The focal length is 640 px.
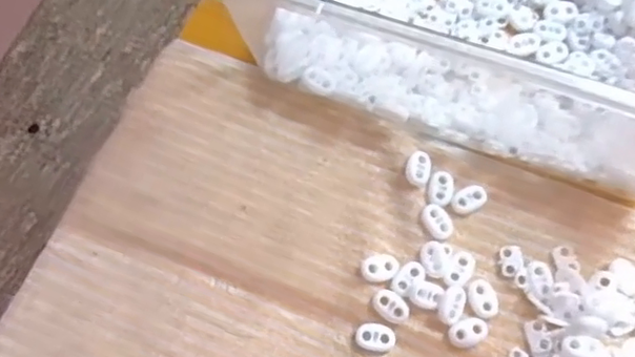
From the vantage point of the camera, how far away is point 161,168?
39.7cm

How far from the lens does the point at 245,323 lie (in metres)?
0.37

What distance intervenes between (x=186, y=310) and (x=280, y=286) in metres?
0.06

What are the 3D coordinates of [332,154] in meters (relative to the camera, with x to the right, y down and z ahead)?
(0.010, -0.015, 0.407)

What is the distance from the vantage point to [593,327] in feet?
1.16

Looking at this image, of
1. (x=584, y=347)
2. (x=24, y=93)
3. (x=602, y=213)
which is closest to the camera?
(x=584, y=347)

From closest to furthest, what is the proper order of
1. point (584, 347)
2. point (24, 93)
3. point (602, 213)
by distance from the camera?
1. point (584, 347)
2. point (602, 213)
3. point (24, 93)

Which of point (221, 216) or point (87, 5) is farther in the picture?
point (87, 5)

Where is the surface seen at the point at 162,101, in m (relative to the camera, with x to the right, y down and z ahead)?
(-0.100, -0.050, 0.414)

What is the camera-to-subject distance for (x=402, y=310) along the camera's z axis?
369 millimetres

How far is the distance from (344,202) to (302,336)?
8.5cm

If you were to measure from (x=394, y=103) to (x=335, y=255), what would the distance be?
0.332 feet

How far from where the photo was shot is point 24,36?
101.9 cm

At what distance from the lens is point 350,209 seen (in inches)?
15.41

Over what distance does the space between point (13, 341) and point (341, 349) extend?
189 mm

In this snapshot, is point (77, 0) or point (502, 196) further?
point (77, 0)

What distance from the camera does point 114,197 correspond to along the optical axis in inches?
15.39

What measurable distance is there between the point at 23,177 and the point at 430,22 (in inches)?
28.45

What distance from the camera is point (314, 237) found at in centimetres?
38.7

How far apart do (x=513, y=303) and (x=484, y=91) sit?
136 millimetres

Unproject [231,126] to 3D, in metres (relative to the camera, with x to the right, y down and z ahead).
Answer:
(-0.055, -0.034, 0.412)

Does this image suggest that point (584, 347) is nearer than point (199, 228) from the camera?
Yes

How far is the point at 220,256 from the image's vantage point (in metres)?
0.39
